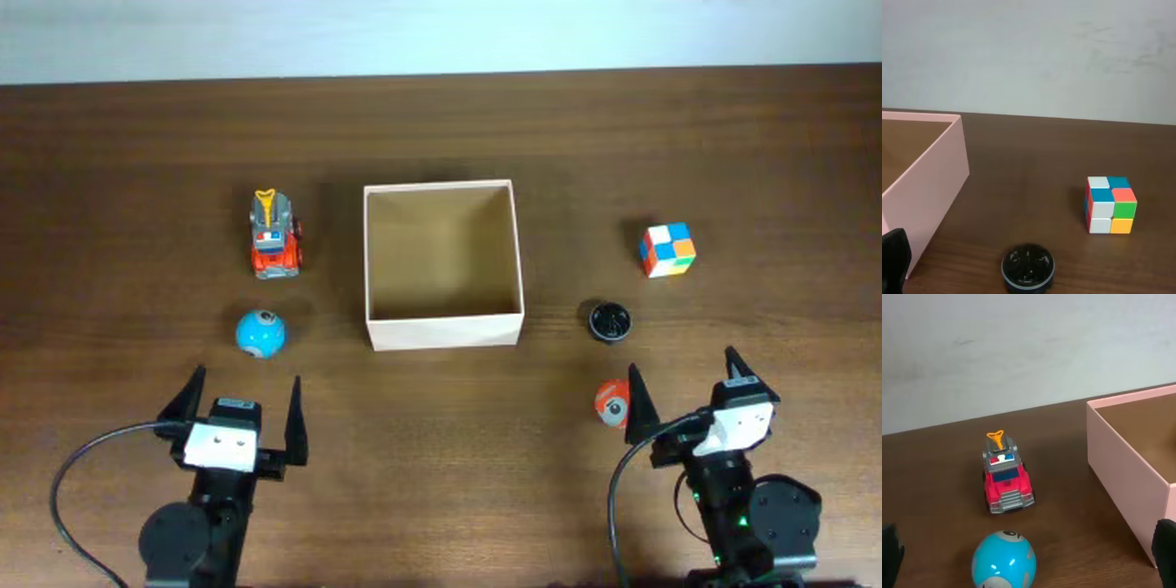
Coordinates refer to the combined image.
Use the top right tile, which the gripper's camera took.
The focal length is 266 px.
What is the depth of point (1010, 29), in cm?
55.7
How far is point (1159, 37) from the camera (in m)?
0.521
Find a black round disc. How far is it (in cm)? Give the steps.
Position in the image: (1026, 267)
Opposite edges: (1001, 268), (1054, 268)
Size in pixels = 1054 - 1001 = 53 px
Actual size ≈ 5.2 cm
Distance = focal length · actual size / size in pixels = 266 · 5.2 / 53 = 26.1 cm
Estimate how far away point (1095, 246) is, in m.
0.305
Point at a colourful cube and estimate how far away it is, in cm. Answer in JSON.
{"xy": [1111, 205], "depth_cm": 29.8}
